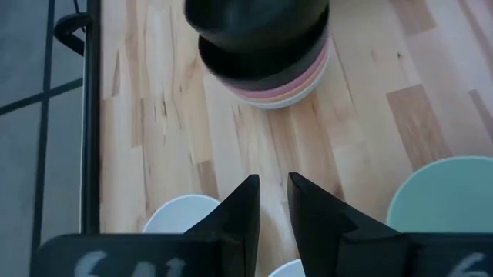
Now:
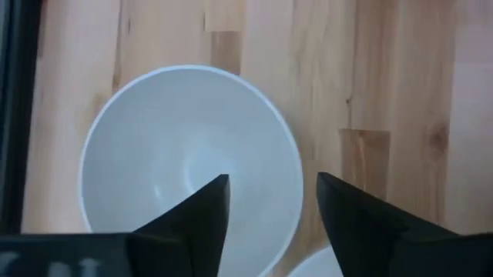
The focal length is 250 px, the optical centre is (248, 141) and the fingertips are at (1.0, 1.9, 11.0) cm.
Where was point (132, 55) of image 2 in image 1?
[154, 188]
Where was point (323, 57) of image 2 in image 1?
[260, 162]
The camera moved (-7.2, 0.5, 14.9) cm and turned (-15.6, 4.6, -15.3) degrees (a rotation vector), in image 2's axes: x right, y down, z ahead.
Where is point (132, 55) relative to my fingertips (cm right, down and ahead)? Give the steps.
In image 1: (154, 188)
Lens distortion: small
With the camera's turn undone = (154, 188) rotated by (15.6, -4.6, 15.3) degrees = (130, 90)
Disparity in y = 90 - 55 = 35 px
Pixels from centre = 90 - 141 = -51 px
Depth = (focal length * move down - pixels from centre * move ahead) / disparity = (250 * 0.5 - (-51) * 14.9) / 35 = (125 - (-759.9)) / 35 = 884.9 / 35 = 25.3 cm
Right of the camera = (x - centre x) * depth / focal length = (132 - 248) * 25.3 / 250 = -11.7 cm
Down from the camera = (y - centre y) * depth / focal length = (55 - 141) * 25.3 / 250 = -8.7 cm
From the fingertips = (right, down, depth) - fingertips = (-11.7, -8.7, 25.3) - (1.0, 1.9, 11.0) = (-12.7, -10.6, 14.3) cm
Would closing now pinch that exact spot? no
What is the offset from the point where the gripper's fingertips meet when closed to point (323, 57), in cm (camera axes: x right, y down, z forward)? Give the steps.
In image 1: (260, 162)
Lens distortion: small
With the camera's turn undone = (260, 162) rotated by (15.6, -4.6, 15.3) degrees = (243, 94)
Disparity in x = 243 - 323 = -80 px
Pixels from centre = 243 - 248 = -5 px
Depth = (focal length * move right - pixels from centre * move ahead) / disparity = (250 * (-7.2) - (-5) * 14.9) / (-80) = (-1800 - (-74.5)) / (-80) = -1725.5 / (-80) = 21.6 cm
Right of the camera = (x - centre x) * depth / focal length = (323 - 248) * 21.6 / 250 = 6.5 cm
Down from the camera = (y - centre y) * depth / focal length = (57 - 141) * 21.6 / 250 = -7.3 cm
From the fingertips = (right, down, depth) - fingertips = (6.5, -7.3, 21.6) - (1.0, 1.9, 11.0) = (5.5, -9.2, 10.6) cm
Would closing now pinch that exact spot? no
